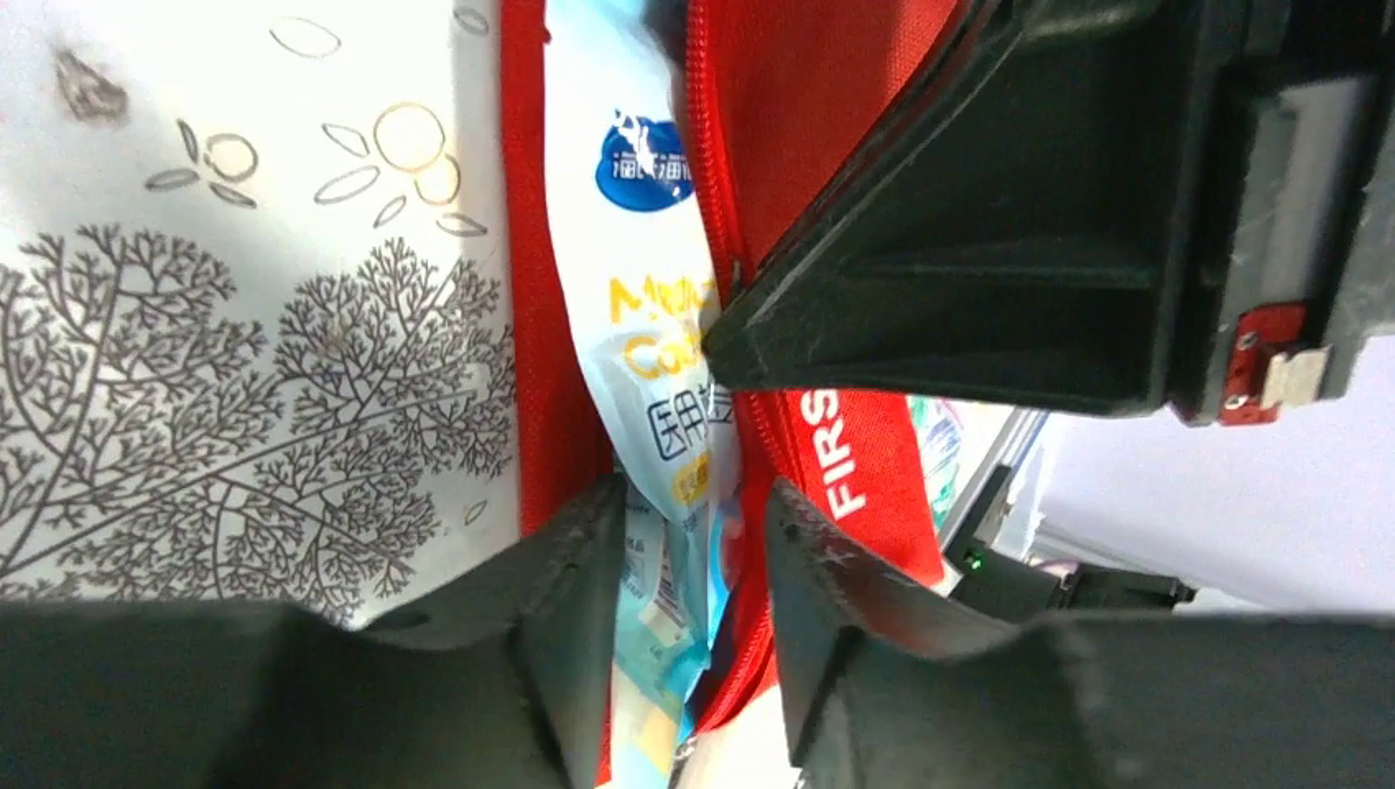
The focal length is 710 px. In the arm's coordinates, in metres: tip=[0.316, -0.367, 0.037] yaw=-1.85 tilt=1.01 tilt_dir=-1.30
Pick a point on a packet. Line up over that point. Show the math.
Packet: at (622, 204)
Spot straight below the gripper: (690, 490)
Gap right in the picture ≈ -0.009 m
Gap up in the picture ≈ 0.059 m
Picture right, in the arm's axes = (cos(yaw), sin(yaw)) = (cos(-1.85), sin(-1.85)) = (-0.276, -0.961)
Picture up, in the arm's axes = (-sin(yaw), cos(yaw)) = (0.961, -0.276)
Move = gap right * picture right + gap up * picture up = -0.009 * (-0.276, -0.961) + 0.059 * (0.961, -0.276) = (0.059, -0.008) m
New position = tip + move = (0.316, -0.367) + (0.059, -0.008) = (0.375, -0.375) m
Distance to move = sqrt(0.059^2 + (-0.008)^2) = 0.060 m
Lined up before moving (within 0.02 m)? 0.060 >= 0.02, so no
